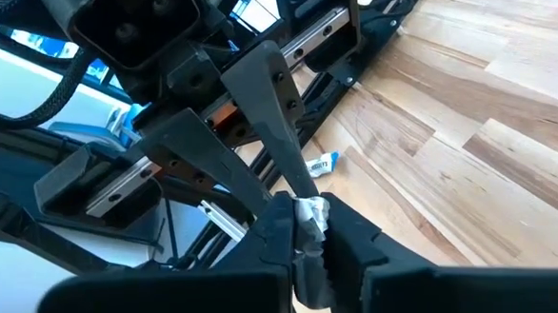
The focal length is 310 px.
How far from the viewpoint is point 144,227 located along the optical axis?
9.973 feet

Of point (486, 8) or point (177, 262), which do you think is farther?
point (177, 262)

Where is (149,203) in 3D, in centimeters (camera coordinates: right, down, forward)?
(-7.7, 2.8, 18.6)

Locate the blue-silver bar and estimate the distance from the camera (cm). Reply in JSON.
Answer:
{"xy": [321, 163], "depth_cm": 49.2}

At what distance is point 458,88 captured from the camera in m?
0.386

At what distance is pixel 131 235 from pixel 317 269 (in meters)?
3.274

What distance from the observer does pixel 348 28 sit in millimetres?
179

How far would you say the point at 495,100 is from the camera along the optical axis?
34.7 cm

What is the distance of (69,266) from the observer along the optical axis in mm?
543

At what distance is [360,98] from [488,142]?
21.0 centimetres

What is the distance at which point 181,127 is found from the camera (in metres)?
0.139

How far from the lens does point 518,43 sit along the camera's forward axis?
35.0cm

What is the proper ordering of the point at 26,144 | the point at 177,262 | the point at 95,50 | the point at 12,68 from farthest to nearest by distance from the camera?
the point at 12,68 > the point at 177,262 > the point at 26,144 > the point at 95,50

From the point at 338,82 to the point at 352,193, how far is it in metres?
0.195

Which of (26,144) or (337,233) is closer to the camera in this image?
(337,233)

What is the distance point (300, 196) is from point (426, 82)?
0.375 m

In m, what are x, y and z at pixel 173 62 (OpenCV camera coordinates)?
(-0.050, -0.045, 0.147)

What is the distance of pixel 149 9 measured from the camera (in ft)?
0.429
